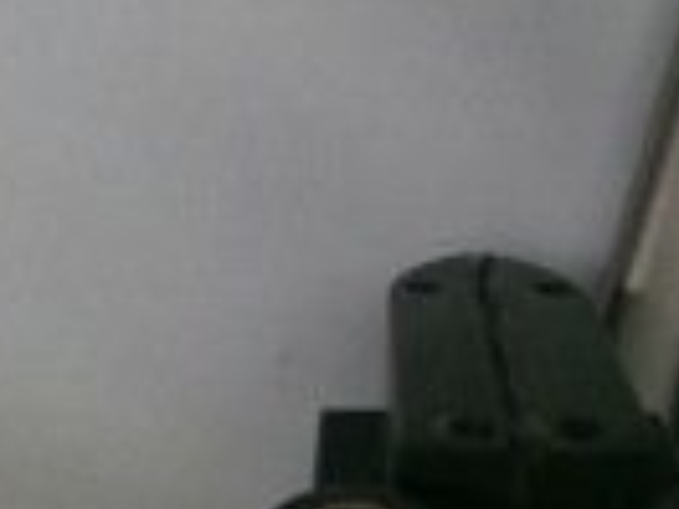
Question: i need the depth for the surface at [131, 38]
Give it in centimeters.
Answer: About 10.9 centimeters.

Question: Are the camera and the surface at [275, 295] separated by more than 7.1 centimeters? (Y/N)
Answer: Y.

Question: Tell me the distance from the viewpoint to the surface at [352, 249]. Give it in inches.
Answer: About 4.3 inches.

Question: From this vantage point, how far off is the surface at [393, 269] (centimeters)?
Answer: About 10.9 centimeters.

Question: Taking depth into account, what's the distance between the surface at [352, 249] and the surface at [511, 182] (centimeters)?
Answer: About 1.7 centimeters.

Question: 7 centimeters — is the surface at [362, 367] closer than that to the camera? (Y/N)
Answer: N.

